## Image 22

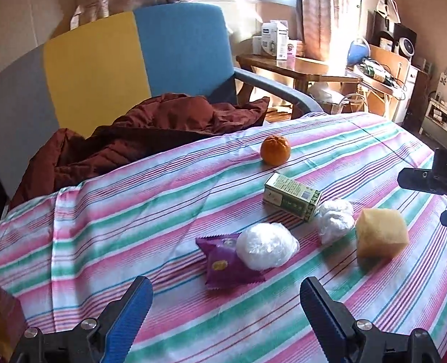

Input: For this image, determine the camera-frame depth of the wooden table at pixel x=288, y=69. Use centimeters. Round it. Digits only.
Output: 87
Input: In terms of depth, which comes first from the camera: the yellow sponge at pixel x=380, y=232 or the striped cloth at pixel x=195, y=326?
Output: striped cloth
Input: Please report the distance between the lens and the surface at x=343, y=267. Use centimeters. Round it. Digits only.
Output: 21
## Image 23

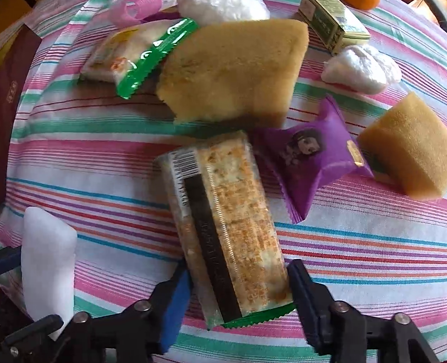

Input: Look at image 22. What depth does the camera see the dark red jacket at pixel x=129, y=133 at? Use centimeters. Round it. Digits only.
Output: 45
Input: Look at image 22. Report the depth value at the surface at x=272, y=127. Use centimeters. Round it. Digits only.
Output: 47
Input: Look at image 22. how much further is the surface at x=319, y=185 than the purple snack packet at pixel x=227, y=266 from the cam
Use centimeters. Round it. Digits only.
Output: 13
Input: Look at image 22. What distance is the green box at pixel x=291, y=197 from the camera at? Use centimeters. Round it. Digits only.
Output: 27
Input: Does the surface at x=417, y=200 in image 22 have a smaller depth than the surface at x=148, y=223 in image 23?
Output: No
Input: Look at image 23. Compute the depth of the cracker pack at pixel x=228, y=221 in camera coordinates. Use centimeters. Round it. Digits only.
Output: 11
